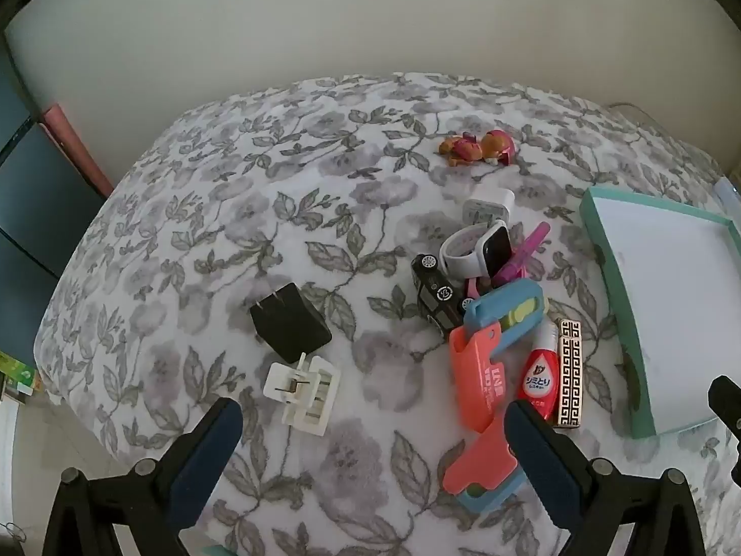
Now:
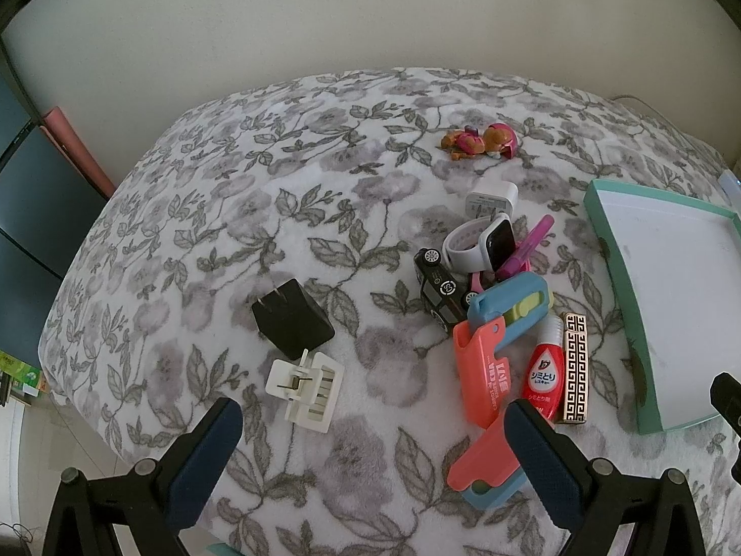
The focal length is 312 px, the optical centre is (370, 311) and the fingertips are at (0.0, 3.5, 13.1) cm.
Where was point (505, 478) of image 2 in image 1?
[500, 481]
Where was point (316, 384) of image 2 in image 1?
[313, 388]
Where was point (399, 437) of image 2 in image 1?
[395, 440]
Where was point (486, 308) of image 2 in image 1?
[482, 314]
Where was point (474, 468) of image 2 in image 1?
[469, 471]
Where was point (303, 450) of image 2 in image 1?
[299, 453]
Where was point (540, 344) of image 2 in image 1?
[535, 350]
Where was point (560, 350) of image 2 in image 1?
[554, 355]
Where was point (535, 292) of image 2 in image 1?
[530, 298]
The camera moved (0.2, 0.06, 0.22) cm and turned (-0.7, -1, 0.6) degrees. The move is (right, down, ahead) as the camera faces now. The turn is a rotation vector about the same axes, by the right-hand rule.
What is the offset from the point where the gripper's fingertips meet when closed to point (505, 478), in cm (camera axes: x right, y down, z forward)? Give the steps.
Match in image 1: (500, 481)
Lens distortion: too large to triangulate
Estimated depth ≈ 15.2 cm
Right of the camera ≈ 7.9 cm
Down from the camera ≈ 9.8 cm
Offset = (right, down, depth) - fingertips = (7.9, 9.8, 15.2) - (0.0, 3.5, 13.1) = (7.9, 6.3, 2.1) cm
Between the fingers? no
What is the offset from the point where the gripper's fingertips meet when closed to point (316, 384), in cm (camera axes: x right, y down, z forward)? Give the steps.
Match in image 1: (313, 388)
Lens distortion: small
Corrected for the turn = (313, 388) rotated by (0.7, 1, -0.6) degrees = (320, 384)
Parallax in x = 320 - 316 = 4 px, too small to triangulate
Estimated depth ≈ 19.1 cm
Right of the camera ≈ -3.4 cm
Down from the camera ≈ 4.6 cm
Offset = (right, down, depth) - fingertips = (-3.4, 4.6, 19.1) - (0.0, 3.5, 13.1) = (-3.4, 1.1, 6.0) cm
Between the fingers? no
